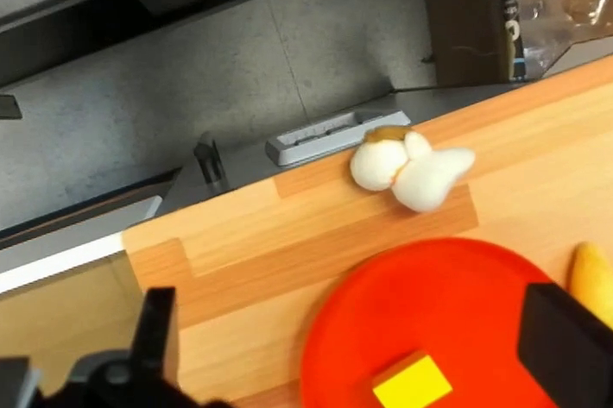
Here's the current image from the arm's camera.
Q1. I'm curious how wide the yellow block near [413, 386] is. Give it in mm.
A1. 30 millimetres, roughly.

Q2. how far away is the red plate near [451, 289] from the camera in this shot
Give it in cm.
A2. Somewhere near 43.2 centimetres.

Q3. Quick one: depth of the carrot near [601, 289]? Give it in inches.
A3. The camera is 16.5 inches from the carrot near [601, 289].

